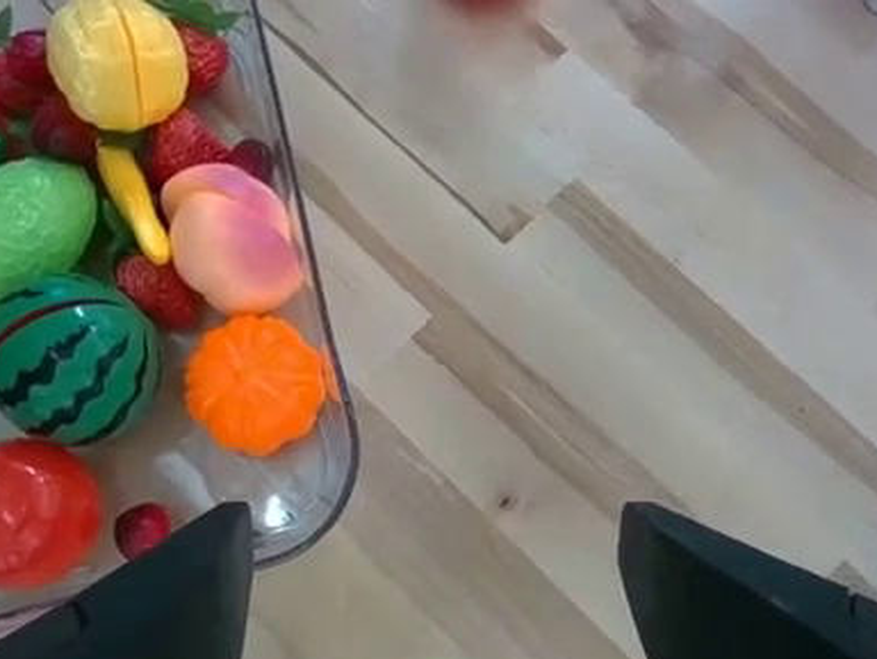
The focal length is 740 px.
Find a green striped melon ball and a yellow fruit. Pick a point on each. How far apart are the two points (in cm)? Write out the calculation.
Green striped melon ball: at (67, 352), depth ≈ 24.3 cm
Yellow fruit: at (112, 44), depth ≈ 25.4 cm
Difference across the image ≈ 10.8 cm
Depth difference = 25.4 − 24.3 = 1.1 cm
Straight-line distance = √(difference across the image² + depth difference²) = √(10.8² + 1.1²) = 10.9 cm
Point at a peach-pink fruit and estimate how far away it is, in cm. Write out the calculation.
Position in the image: (235, 258)
Edge pixels: (179, 208), (282, 302)
Size in the image = √((282 − 179)² + (302 − 208)²) = 139 px
Physical size ≈ 5.1 cm
Distance = focal length × physical size / size in the image = 740 × 5.1 / 139 = 27.2 cm
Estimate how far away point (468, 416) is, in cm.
30.3
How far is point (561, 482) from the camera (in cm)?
29.8
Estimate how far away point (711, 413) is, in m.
0.302
